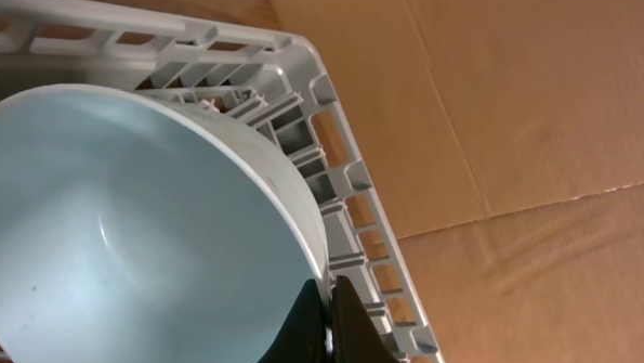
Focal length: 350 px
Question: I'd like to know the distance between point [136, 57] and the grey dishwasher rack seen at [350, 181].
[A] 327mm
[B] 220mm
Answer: [B]

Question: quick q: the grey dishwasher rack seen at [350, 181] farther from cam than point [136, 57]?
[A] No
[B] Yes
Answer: [B]

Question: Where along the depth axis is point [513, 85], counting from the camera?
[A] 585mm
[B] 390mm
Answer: [B]

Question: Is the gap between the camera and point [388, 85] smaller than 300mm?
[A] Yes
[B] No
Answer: [B]

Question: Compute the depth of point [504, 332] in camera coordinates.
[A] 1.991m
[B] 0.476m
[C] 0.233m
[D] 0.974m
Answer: [B]

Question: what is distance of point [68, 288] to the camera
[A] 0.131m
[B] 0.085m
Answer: [A]

